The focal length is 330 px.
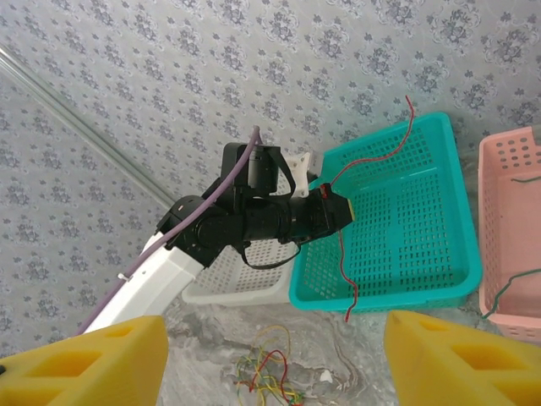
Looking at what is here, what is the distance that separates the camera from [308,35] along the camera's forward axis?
549mm

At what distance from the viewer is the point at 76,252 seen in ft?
2.635

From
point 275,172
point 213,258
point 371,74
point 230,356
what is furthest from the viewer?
point 230,356

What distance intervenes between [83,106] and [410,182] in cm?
79.5

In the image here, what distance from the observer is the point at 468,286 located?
0.362 meters

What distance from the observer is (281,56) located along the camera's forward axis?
0.589 meters

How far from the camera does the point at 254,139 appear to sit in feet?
1.255

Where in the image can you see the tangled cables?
(269, 379)

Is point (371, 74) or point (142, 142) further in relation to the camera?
point (142, 142)

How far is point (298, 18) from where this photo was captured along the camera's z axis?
20.91 inches

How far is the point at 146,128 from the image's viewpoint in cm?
82.7

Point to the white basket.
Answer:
(241, 288)

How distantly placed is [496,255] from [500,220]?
0.074 metres

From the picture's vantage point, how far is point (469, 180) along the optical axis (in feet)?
1.890

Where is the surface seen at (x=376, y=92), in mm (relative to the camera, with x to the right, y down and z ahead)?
(189, -200, 594)

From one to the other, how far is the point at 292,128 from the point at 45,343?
0.715m

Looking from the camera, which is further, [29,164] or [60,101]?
[60,101]

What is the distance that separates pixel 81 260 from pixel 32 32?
0.516 metres

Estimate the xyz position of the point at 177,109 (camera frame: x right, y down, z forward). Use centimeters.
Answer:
(-21.4, -21.4, 75.1)
